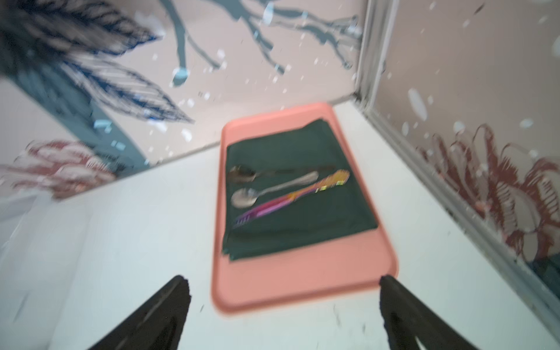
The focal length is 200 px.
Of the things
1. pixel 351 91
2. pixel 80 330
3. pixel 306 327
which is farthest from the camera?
pixel 351 91

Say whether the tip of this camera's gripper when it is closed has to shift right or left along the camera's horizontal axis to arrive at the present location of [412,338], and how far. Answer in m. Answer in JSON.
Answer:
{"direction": "right", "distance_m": 0.049}

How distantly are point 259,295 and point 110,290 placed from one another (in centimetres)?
24.5

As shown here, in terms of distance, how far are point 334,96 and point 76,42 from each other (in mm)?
548

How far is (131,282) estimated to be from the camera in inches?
12.55

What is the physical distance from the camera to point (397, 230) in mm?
307

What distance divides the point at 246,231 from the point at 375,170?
10.12 inches

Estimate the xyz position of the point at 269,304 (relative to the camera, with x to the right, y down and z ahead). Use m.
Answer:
(-0.014, 0.173, 0.278)

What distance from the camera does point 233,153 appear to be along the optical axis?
0.43 meters

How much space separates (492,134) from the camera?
29.8 cm

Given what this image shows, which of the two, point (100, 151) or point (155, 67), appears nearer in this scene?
point (155, 67)

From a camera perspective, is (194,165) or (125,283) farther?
(194,165)

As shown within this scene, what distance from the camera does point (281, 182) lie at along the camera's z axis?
14.89 inches

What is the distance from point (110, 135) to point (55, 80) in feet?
0.39

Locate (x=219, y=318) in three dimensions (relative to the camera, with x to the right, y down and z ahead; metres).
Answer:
(-0.084, 0.191, 0.276)

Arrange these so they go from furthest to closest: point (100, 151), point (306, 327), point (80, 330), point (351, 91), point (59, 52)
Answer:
point (351, 91) > point (100, 151) > point (59, 52) > point (80, 330) > point (306, 327)

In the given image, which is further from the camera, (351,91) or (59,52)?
(351,91)

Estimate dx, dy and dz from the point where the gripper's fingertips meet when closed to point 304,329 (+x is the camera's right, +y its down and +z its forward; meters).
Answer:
(0.032, 0.140, 0.163)

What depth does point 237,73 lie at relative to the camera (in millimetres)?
447

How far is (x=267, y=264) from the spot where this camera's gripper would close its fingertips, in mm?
224

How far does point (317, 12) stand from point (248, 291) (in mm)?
511

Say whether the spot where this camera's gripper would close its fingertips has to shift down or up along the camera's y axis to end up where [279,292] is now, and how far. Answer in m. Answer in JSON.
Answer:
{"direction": "down", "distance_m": 0.109}

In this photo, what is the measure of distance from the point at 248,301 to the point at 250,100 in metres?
0.40

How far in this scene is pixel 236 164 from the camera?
41.3 centimetres

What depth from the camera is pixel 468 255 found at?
0.28 m

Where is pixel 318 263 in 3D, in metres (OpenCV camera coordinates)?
(0.060, 0.126, 0.295)

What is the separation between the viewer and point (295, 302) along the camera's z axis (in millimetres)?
275
